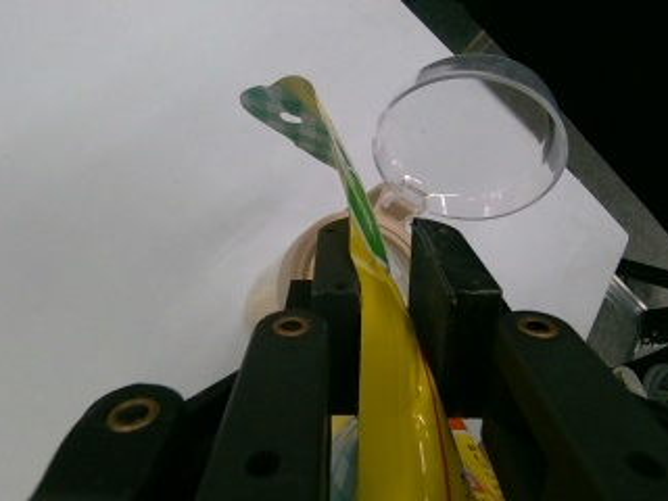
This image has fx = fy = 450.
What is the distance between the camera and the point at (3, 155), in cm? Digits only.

25.5

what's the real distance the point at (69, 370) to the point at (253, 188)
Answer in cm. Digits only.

15.1

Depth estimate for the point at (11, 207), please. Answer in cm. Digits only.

25.0

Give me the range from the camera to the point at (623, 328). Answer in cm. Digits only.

131.4

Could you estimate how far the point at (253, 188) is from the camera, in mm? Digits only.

307

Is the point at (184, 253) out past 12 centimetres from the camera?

Yep.

